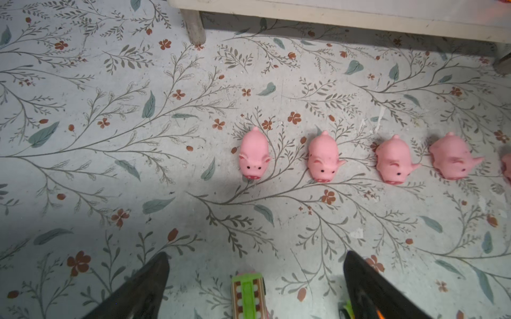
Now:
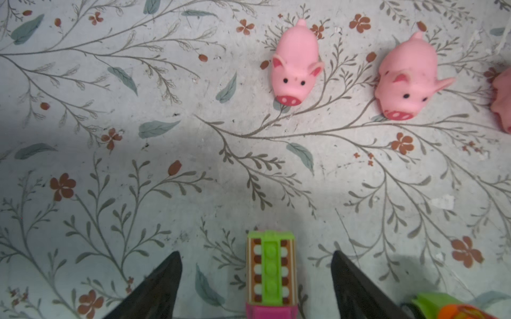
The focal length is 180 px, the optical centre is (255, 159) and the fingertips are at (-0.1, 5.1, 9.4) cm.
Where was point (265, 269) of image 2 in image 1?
[244, 302]
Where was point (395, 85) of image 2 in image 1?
[315, 164]
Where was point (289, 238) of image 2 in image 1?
[258, 277]
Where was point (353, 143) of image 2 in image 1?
[297, 200]
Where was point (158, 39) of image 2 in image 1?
[155, 136]
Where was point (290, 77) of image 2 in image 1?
[251, 166]
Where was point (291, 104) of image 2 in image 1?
[254, 178]
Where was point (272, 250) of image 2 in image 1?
[248, 288]
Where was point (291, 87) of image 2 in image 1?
[252, 171]
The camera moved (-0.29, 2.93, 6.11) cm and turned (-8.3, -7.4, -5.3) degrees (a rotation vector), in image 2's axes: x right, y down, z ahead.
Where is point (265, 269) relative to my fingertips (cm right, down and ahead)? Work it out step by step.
Same point in image 1: (244, 302)
Lens distortion: small
With the camera's turn undone = (244, 302) rotated by (8.3, 7.4, 5.3) degrees = (256, 263)
Shift in x = 256 - 265 = -9 px, too small to triangulate
Depth by eye ≈ 8.8 cm
Right of the camera ≈ 0.5 cm
Down from the camera ≈ 5.0 cm
From the fingertips = (right, down, depth) - fingertips = (0.5, 5.0, 8.8) - (-0.1, 5.1, 9.4) = (0.6, -0.1, -0.6) cm
Between the fingers? yes
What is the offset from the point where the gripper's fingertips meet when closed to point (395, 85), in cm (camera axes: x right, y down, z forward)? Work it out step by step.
Same point in image 1: (315, 164)
Lens distortion: small
With the camera's turn undone = (315, 164) rotated by (8.3, 7.4, 5.3) degrees = (343, 144)
Shift in y = 144 - 85 = 59 px
Pixels from centre = 144 - 159 = -15 px
Depth = (focal length × move down - pixels from centre × move ahead) / shift = (180 × 2.93 - (-15) × 6.11) / 59 = (527.4 - (-91.65)) / 59 = 619.05 / 59 = 10.5 cm
Right of the camera ≈ 8.2 cm
Down from the camera ≈ -4.1 cm
From the fingertips = (right, down, depth) - fingertips = (8.2, -4.1, 10.5) - (-0.1, 5.1, 9.4) = (8.3, -9.2, 1.1) cm
Between the fingers? no
